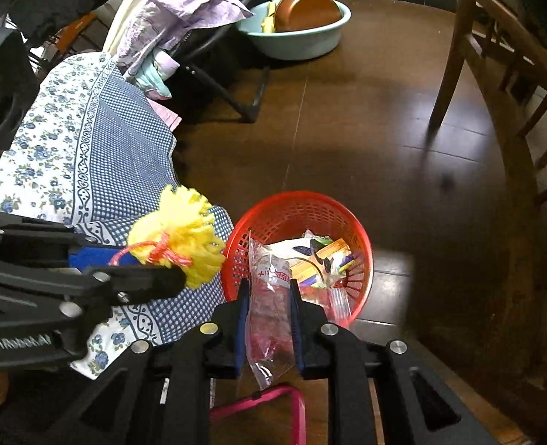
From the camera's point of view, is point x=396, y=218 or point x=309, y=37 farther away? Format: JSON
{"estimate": "point x=309, y=37"}
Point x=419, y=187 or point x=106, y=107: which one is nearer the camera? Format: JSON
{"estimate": "point x=106, y=107"}
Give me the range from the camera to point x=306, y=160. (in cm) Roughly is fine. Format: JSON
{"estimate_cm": 53}
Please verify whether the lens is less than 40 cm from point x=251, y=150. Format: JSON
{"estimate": false}
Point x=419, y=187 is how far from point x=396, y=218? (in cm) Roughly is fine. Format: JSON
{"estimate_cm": 10}
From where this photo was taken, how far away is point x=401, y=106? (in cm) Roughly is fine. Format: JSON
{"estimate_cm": 49}
